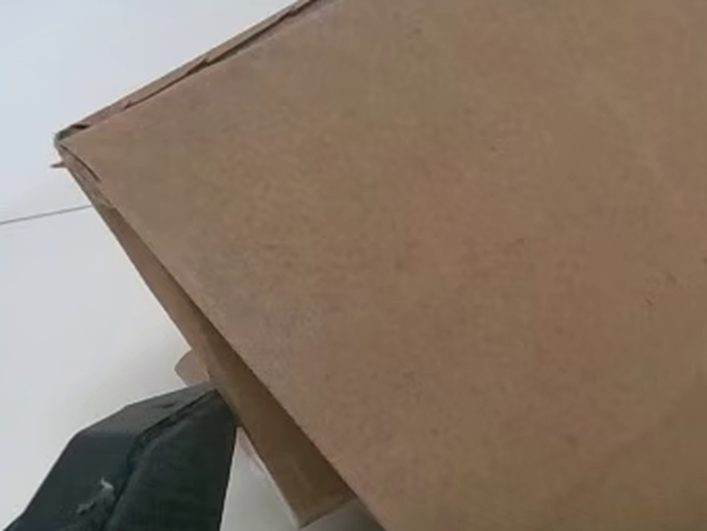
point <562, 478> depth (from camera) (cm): 9.0
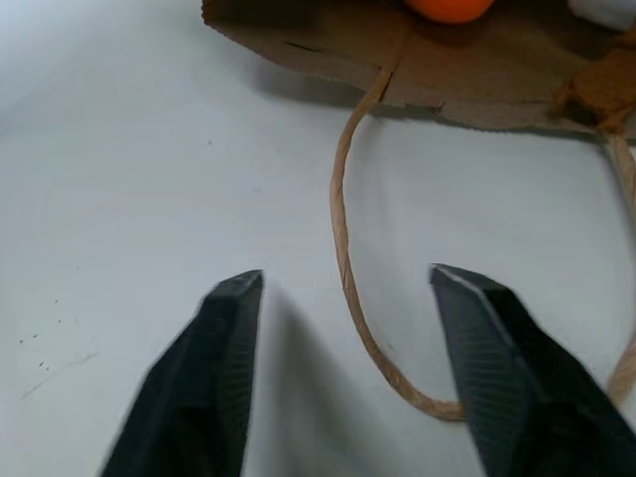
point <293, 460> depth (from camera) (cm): 9.4
